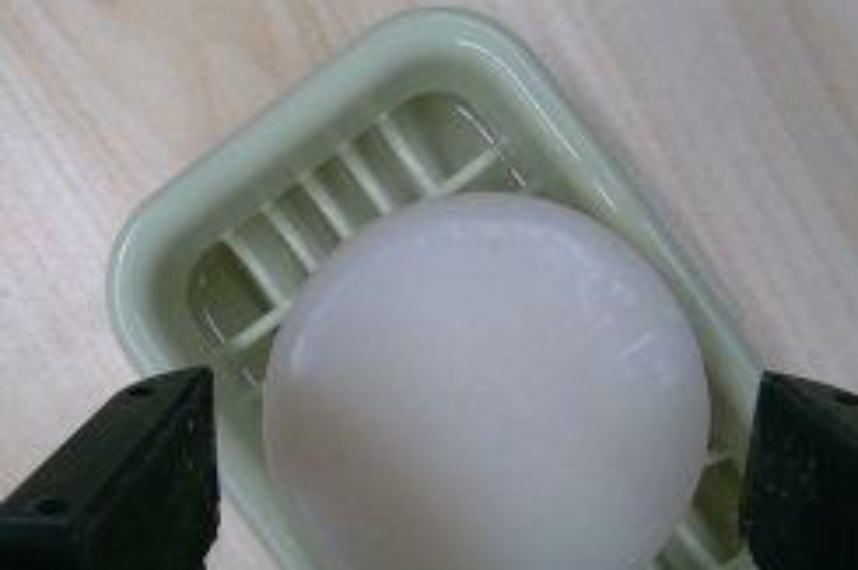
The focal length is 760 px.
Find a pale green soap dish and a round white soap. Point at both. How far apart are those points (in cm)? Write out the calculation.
Pale green soap dish: at (429, 117), depth ≈ 14.7 cm
Round white soap: at (485, 403), depth ≈ 10.4 cm
Difference in the image plane ≈ 5.3 cm
Depth difference = 14.7 - 10.4 = 4.3 cm
Straight-line distance = sqrt(difference in the image plane^2 + depth difference^2) = sqrt(5.3^2 + 4.3^2) = 6.8 cm
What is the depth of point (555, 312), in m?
0.103
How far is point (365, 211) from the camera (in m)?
0.148
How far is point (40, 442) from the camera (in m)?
0.164
